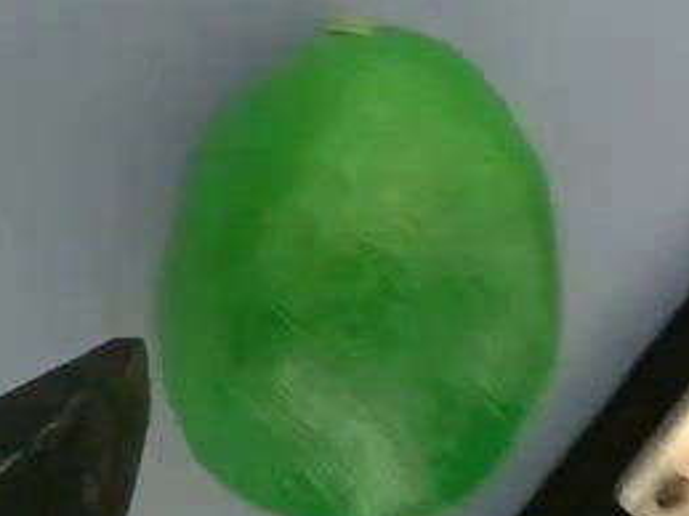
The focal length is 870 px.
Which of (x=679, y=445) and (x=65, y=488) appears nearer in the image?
(x=65, y=488)

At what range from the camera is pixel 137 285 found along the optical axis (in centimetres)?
16.2

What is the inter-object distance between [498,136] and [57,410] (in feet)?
0.23

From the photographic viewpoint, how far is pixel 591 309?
0.20 m

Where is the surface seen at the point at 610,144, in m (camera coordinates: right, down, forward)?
(0.058, -0.025, 0.185)

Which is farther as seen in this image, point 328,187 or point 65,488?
point 328,187

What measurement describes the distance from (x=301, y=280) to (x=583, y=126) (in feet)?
0.30

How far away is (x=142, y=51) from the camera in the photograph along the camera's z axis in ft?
0.48

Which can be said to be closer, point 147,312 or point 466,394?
point 466,394

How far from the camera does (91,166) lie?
0.15 m

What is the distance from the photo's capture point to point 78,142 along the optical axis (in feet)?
0.49

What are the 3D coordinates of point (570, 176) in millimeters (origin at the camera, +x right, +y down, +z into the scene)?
(49, -18, 185)

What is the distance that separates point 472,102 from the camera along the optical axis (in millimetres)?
122

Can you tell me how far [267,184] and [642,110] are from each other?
0.10 metres

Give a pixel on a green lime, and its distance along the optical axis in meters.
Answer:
[357, 283], 0.116 meters

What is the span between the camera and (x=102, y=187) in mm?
153

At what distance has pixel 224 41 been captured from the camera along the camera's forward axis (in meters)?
0.15

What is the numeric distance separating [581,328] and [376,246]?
0.10 meters
